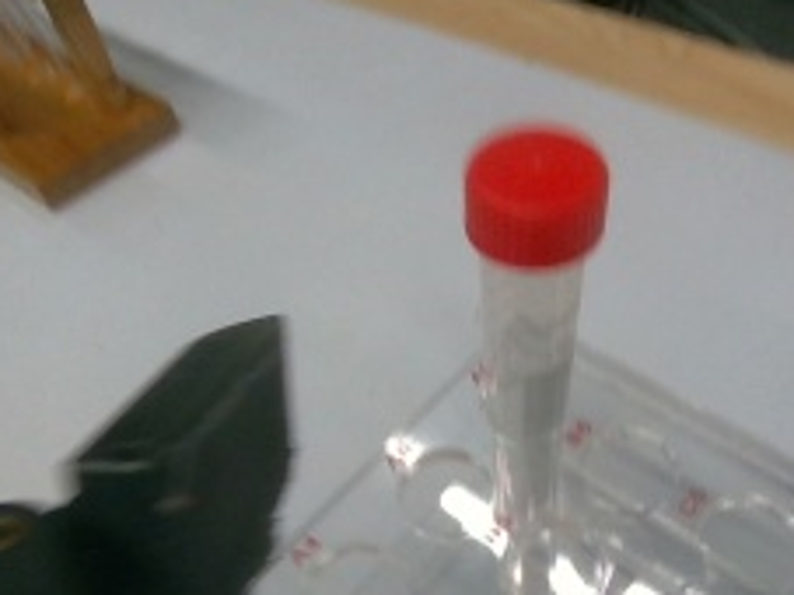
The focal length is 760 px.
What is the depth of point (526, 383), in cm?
13.3
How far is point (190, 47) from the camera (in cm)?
39.3
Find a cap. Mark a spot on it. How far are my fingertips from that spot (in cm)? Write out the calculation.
Where the fingertips would meet: pixel (534, 382), depth ≈ 11.2 cm
Cap: pixel (533, 173), depth ≈ 10.7 cm
Forward = object depth - fingertip depth = 10.7 - 11.2 = -0.5 cm
Right of the fingertips ≈ -0.1 cm
Down from the fingertips ≈ -3.0 cm
Straight-line distance = sqrt(forward^2 + right^2 + down^2) = sqrt((-0.5)^2 + (-0.1)^2 + (-3.0)^2) = 3.0 cm
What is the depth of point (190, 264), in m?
0.285
